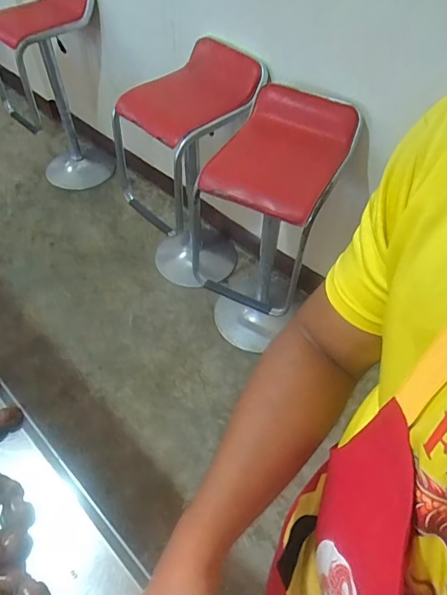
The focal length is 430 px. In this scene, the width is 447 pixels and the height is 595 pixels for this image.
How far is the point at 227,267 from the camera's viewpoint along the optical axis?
198.2 cm

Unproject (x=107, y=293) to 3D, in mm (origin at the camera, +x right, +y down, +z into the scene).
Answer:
(-524, -20, 1915)

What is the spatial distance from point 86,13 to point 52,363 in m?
1.905

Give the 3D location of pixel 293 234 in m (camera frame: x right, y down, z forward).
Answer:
(0.268, -0.241, 1.619)

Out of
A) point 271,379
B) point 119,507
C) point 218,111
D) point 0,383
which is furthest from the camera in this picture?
point 218,111

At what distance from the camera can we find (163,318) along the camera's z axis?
5.794ft

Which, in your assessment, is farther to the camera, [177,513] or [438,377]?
[177,513]

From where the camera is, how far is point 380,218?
34.7 cm

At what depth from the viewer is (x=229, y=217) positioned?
2131 mm

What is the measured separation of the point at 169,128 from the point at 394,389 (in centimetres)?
120.2

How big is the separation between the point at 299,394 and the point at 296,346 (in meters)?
0.051

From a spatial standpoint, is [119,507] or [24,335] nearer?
[119,507]

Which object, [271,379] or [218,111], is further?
[218,111]

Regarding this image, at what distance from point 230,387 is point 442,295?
1.326 metres

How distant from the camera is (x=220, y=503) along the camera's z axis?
1.282 feet

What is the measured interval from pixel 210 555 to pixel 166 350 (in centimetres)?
131.6

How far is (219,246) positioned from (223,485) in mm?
1691

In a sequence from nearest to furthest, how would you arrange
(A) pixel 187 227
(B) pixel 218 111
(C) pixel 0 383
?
(C) pixel 0 383 → (B) pixel 218 111 → (A) pixel 187 227

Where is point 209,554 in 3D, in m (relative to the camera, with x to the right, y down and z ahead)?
(-0.012, 0.222, 0.368)

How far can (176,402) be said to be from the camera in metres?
1.520

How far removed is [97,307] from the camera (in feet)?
6.085

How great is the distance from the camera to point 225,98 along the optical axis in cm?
140.0

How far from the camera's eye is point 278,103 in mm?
1328
